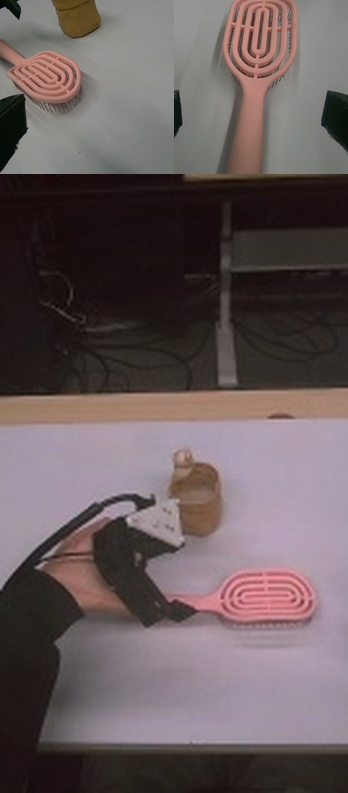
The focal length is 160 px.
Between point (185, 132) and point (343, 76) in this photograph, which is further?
point (343, 76)

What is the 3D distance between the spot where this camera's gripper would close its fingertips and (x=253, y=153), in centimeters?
4.5

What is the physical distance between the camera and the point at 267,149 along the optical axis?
0.156m

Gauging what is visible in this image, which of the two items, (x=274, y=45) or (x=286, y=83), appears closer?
(x=274, y=45)

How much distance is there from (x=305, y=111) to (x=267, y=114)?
1.61 inches

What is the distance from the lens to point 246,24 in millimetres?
166

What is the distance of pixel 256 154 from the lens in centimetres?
12.4

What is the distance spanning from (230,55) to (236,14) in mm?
45

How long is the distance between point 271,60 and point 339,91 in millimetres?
89

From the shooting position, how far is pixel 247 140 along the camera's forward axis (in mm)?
127

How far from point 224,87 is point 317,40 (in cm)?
13.3

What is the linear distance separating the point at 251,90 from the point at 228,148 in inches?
2.40

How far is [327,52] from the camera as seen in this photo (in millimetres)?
209

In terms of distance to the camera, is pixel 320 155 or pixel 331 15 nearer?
pixel 320 155

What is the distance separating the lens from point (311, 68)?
0.646ft

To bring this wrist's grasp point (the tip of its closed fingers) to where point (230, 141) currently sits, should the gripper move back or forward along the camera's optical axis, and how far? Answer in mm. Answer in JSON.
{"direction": "forward", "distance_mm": 40}

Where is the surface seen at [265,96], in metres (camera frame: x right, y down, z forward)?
(0.005, 0.010, 0.176)

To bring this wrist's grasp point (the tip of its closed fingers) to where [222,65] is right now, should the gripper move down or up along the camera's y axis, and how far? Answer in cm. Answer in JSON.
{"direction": "up", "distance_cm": 3.3}

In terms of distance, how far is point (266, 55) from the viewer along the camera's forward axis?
0.163 m

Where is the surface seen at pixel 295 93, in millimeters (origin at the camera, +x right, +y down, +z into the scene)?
(37, 7, 182)

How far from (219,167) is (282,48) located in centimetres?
12.8

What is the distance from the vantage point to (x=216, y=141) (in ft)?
0.496

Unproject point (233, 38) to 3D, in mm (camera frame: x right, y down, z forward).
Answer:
(-28, -49, 157)

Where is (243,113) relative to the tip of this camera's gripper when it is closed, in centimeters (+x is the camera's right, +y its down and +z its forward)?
(-0.8, 1.6, 2.5)

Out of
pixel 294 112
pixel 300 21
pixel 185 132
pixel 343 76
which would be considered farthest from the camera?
pixel 300 21

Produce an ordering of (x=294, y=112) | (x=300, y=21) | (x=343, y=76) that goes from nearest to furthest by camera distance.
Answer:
(x=294, y=112) < (x=343, y=76) < (x=300, y=21)

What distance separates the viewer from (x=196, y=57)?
0.181 m
